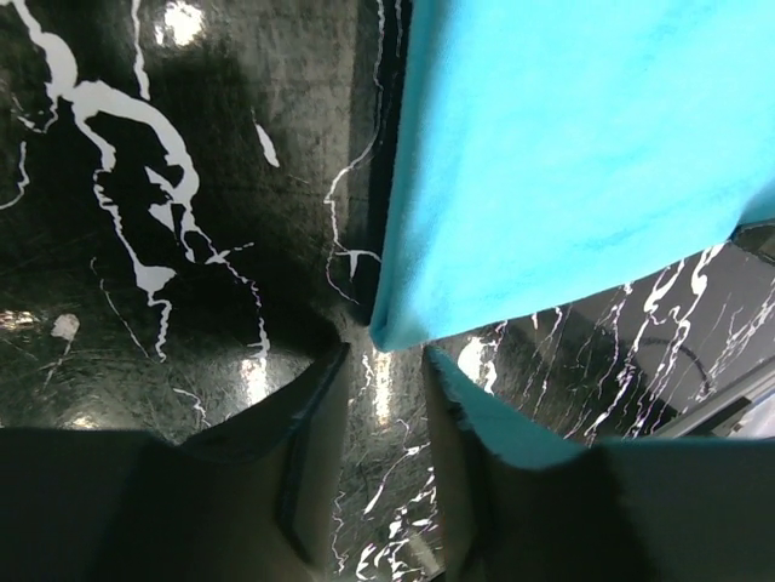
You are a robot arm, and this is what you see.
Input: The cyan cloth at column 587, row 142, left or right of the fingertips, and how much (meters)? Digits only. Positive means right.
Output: +0.062
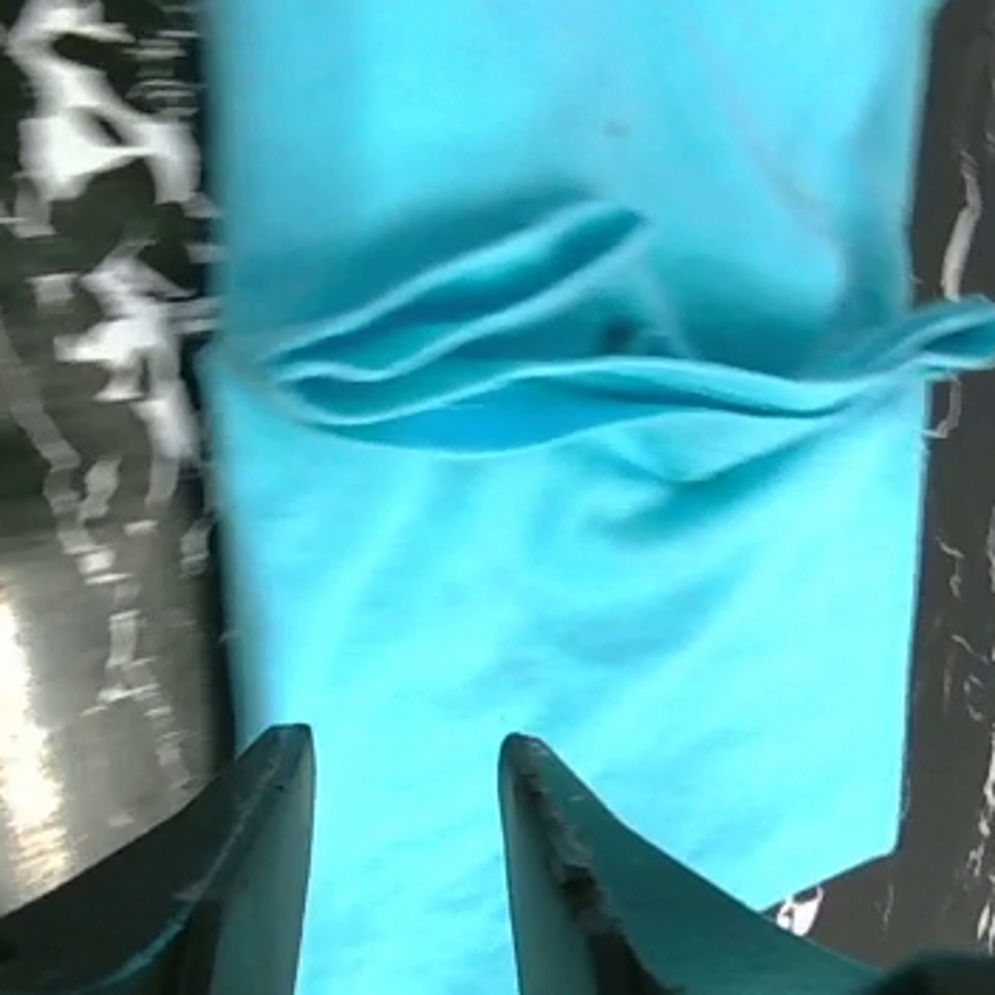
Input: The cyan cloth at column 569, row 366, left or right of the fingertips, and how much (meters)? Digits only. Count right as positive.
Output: +0.031
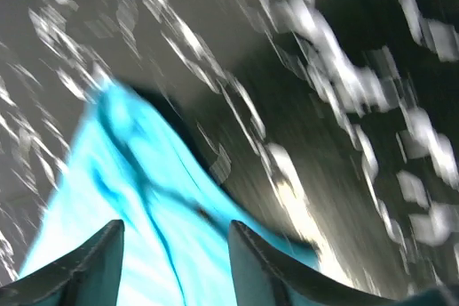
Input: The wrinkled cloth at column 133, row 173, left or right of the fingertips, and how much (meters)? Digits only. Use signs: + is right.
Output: -0.033
